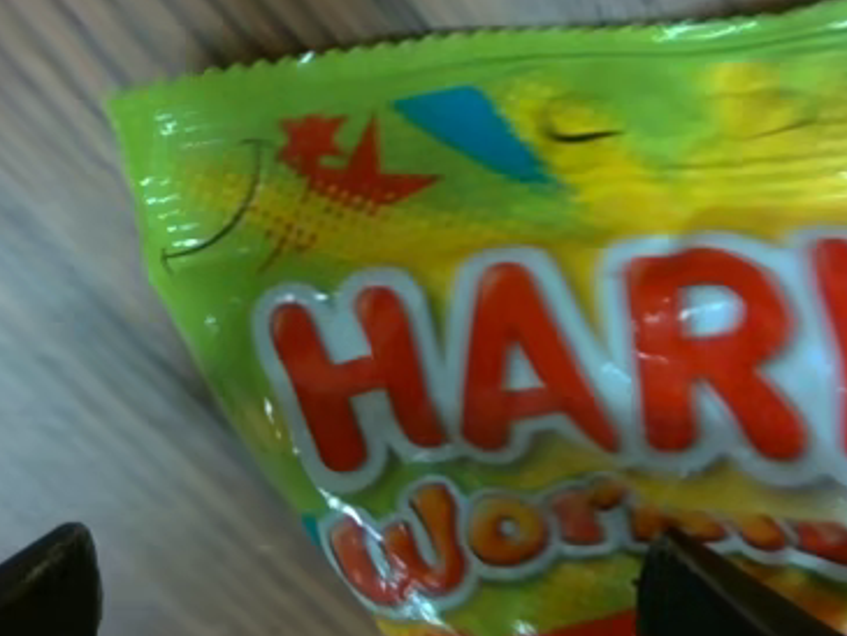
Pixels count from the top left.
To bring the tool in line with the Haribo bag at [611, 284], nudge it right.
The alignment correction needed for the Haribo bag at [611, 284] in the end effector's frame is 3.0 centimeters right and 3.4 centimeters up.
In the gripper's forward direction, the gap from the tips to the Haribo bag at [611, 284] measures 1.2 centimeters.
